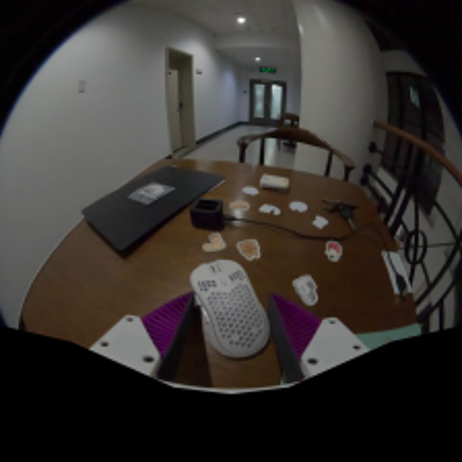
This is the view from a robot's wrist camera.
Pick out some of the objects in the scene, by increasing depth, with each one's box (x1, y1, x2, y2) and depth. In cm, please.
- sticker: [293, 274, 318, 305]; 21.8 cm
- sticker: [326, 241, 342, 262]; 26.9 cm
- sticker: [237, 239, 260, 260]; 27.1 cm
- sticker: [202, 233, 227, 252]; 28.1 cm
- black charging dock: [190, 198, 225, 231]; 29.0 cm
- black laptop: [82, 167, 225, 254]; 31.5 cm
- sticker: [311, 217, 328, 229]; 32.5 cm
- sticker: [260, 204, 280, 214]; 35.2 cm
- sticker: [289, 202, 307, 212]; 36.1 cm
- sticker: [229, 200, 250, 210]; 36.2 cm
- sticker: [128, 182, 175, 204]; 38.3 cm
- small white box: [260, 173, 289, 192]; 41.2 cm
- sticker: [241, 186, 260, 196]; 41.2 cm
- wooden chair: [237, 126, 355, 182]; 105.3 cm

